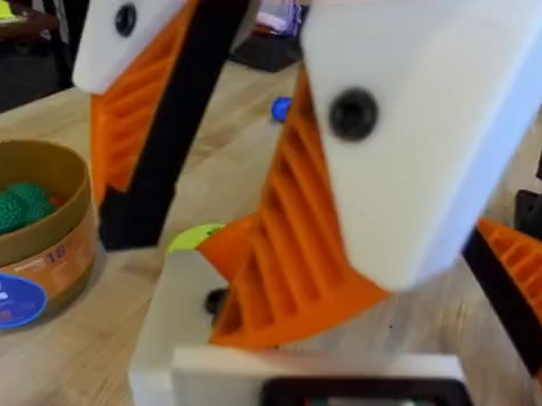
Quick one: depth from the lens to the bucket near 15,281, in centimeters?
roughly 28.9 cm
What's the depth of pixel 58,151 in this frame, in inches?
roughly 14.3 in
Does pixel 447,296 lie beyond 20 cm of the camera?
yes
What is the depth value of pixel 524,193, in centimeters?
roughly 53.7 cm
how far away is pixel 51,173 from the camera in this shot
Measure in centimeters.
roughly 37.3 cm
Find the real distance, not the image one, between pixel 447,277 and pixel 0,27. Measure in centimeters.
roughly 153.0 cm
